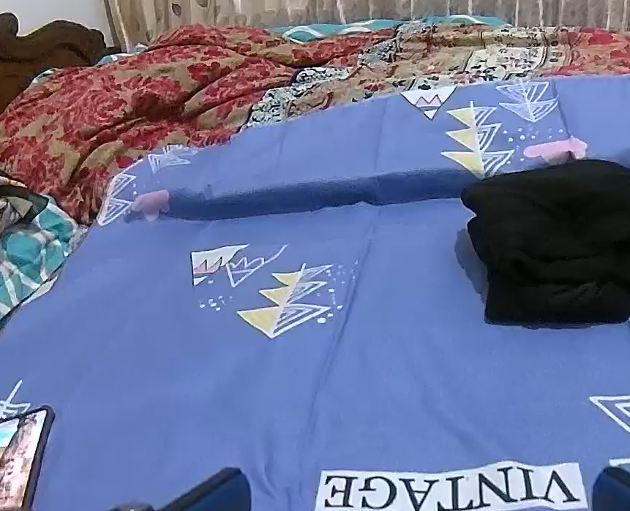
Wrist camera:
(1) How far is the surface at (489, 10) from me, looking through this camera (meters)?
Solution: 1.263
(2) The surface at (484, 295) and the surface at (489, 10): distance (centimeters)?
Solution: 108.3
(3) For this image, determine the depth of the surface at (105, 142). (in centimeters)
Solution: 89.8
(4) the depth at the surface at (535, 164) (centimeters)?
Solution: 61.8
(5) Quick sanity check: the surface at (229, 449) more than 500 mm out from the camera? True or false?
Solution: false
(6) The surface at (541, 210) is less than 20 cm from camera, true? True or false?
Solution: false
